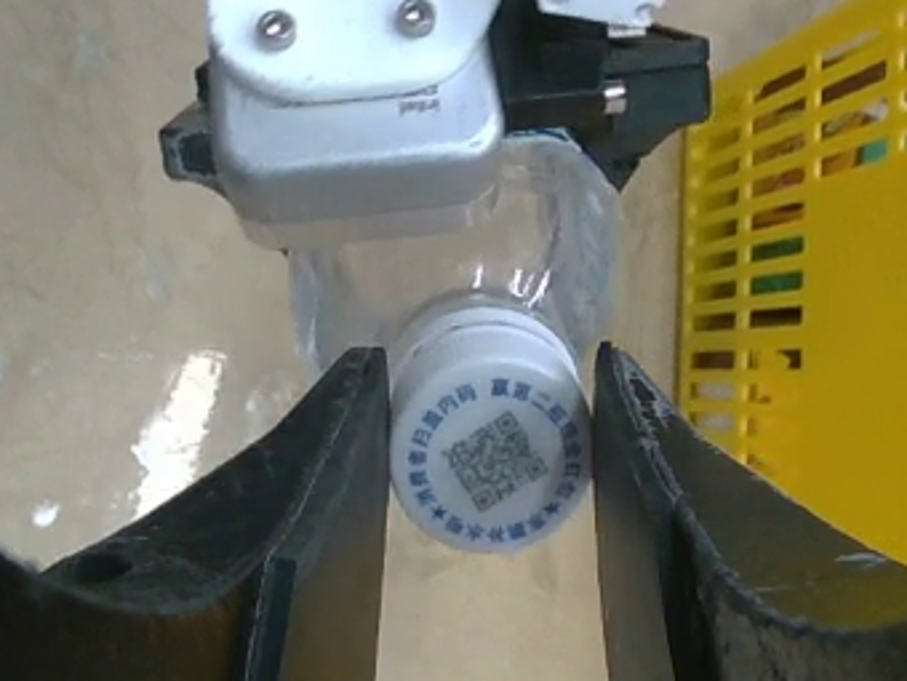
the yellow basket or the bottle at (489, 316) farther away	the yellow basket
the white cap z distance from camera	13.4 centimetres
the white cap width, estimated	2.1 centimetres
